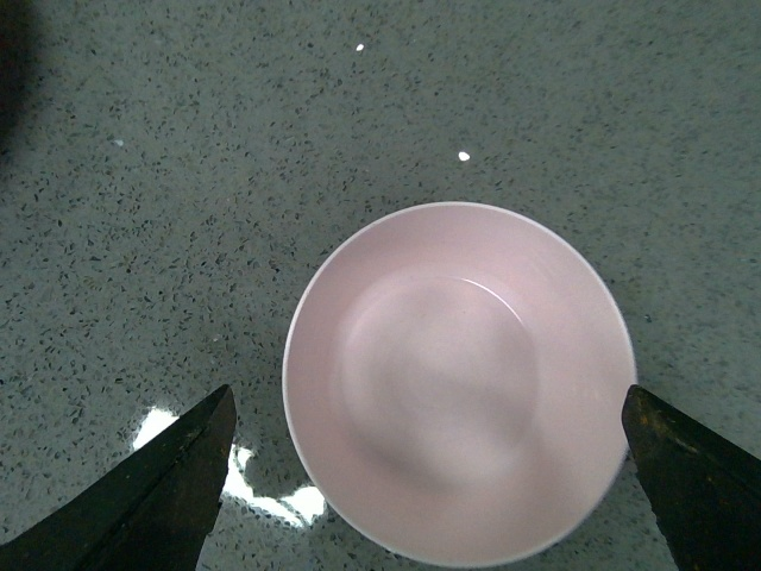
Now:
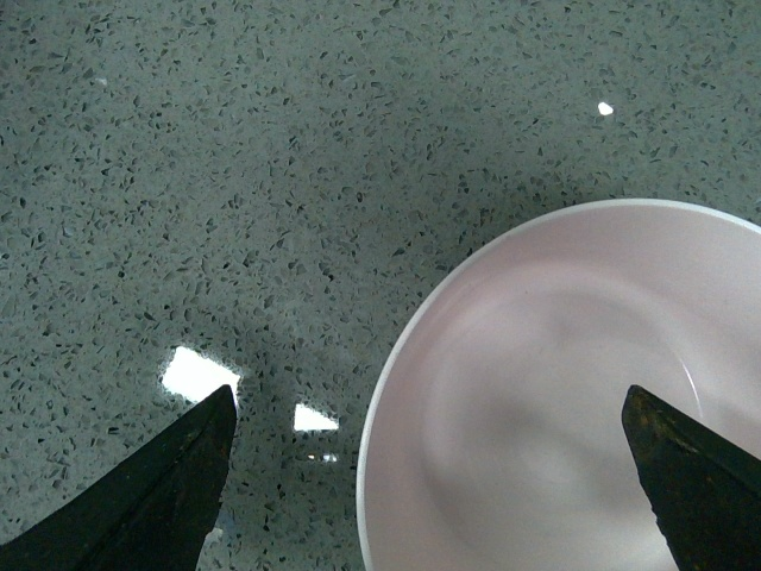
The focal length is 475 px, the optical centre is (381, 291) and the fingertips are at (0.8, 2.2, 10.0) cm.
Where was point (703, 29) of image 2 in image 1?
[526, 105]
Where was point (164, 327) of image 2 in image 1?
[158, 307]
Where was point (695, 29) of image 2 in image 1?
[521, 105]
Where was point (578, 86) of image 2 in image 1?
[445, 142]
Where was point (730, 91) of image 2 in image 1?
[547, 144]
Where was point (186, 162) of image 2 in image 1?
[176, 194]
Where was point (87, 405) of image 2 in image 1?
[100, 362]
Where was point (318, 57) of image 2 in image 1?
[268, 125]
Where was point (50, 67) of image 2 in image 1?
[84, 133]
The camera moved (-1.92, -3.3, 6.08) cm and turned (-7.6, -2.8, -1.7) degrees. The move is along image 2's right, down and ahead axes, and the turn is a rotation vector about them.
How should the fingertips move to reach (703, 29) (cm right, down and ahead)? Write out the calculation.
Same point in image 1: (526, 105)
Lens distortion: small
With the camera's turn undone = (526, 105) rotated by (7.6, 2.8, 1.7) degrees = (569, 29)
Shift in x = 569 − 703 = -134 px
Pixels from centre = 569 − 381 = 188 px
Depth = (focal length × move right − pixels from centre × move ahead) / shift = (475 × (-1.92) − 188 × 6.08) / (-134) = (-912 − 1143.04) / (-134) = -2055.04 / (-134) = 15.3 cm
Right of the camera = (x − centre x) × depth / focal length = (703 − 381) × 15.3 / 475 = 10.4 cm
Down from the camera = (y − centre y) × depth / focal length = (29 − 291) × 15.3 / 475 = -8.4 cm
From the fingertips = (right, down, depth) − fingertips = (10.4, -8.4, 15.3) − (0.8, 2.2, 10.0) = (9.6, -10.6, 5.3) cm
Would closing now pinch that exact spot? no
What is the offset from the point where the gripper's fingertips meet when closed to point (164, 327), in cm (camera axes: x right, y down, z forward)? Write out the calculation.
Same point in image 1: (158, 307)
Lens distortion: small
With the camera's turn undone = (158, 307) rotated by (7.6, 2.8, 1.7) degrees = (185, 238)
Shift in y = 238 − 327 = -89 px
Pixels from centre = 238 − 291 = -53 px
Depth = (focal length × move down − pixels from centre × move ahead) / shift = (475 × (-3.3) − (-53) × 6.08) / (-89) = (-1567.5 − (-322.24)) / (-89) = -1245.26 / (-89) = 14.0 cm
Right of the camera = (x − centre x) × depth / focal length = (164 − 381) × 14.0 / 475 = -6.4 cm
Down from the camera = (y − centre y) × depth / focal length = (327 − 291) × 14.0 / 475 = 1.1 cm
From the fingertips = (right, down, depth) − fingertips = (-6.4, 1.1, 14.0) − (0.8, 2.2, 10.0) = (-7.2, -1.1, 4.0) cm
Would closing now pinch that exact spot? no
